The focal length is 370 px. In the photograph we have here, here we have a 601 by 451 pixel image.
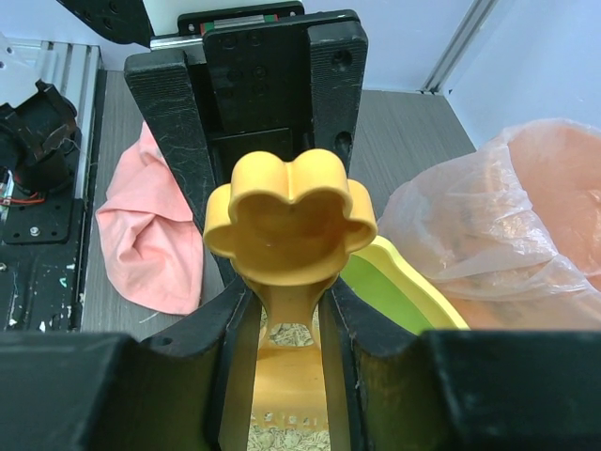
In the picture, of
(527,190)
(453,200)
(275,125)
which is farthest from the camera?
(527,190)

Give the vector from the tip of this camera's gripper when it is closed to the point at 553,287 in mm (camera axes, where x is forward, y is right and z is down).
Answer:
(138, 206, 27)

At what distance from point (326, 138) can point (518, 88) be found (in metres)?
0.70

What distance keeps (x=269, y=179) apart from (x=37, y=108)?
432 millimetres

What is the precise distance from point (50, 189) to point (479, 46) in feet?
2.71

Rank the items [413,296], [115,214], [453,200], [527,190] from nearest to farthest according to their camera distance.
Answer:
[453,200] → [413,296] → [527,190] → [115,214]

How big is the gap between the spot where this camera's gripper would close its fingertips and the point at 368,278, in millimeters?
329

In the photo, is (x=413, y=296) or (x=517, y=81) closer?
(x=413, y=296)

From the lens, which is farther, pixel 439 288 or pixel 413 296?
pixel 413 296

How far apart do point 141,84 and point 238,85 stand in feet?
0.12

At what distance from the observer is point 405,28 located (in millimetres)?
748

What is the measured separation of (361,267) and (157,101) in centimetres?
36.1

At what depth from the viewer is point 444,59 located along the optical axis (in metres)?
0.82

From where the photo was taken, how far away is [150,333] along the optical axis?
1.402 ft

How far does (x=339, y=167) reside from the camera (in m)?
0.08

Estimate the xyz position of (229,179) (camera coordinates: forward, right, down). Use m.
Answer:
(0.168, -0.030, -0.023)

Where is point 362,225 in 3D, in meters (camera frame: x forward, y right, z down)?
(0.089, 0.016, -0.001)

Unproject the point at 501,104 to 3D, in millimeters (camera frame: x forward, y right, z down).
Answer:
(717, 405, -245)

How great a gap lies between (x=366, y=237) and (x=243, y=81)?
9.0 cm

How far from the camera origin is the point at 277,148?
0.17m

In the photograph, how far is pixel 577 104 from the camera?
58.2cm

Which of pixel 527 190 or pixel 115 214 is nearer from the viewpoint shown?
pixel 527 190

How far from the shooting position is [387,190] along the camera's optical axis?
63.9 centimetres

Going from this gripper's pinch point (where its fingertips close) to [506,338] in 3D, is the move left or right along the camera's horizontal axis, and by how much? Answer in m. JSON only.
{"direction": "right", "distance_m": 0.022}

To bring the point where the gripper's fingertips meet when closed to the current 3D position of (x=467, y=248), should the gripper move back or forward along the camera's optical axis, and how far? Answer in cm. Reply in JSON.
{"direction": "forward", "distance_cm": 18.5}

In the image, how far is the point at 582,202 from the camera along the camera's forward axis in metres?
0.45

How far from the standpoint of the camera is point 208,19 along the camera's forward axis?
5.49 inches
